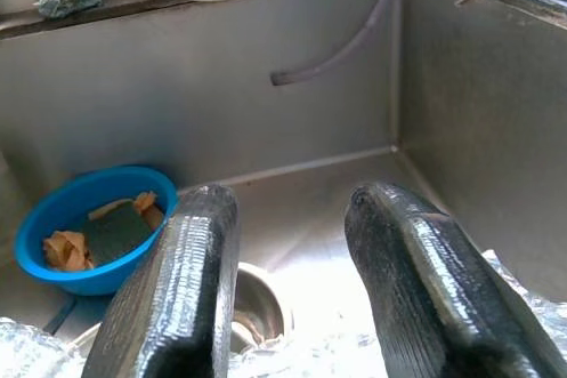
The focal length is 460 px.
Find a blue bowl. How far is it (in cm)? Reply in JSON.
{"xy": [64, 210], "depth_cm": 48.5}
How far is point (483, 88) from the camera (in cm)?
35.1
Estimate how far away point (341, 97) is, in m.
0.51
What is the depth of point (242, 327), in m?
0.38
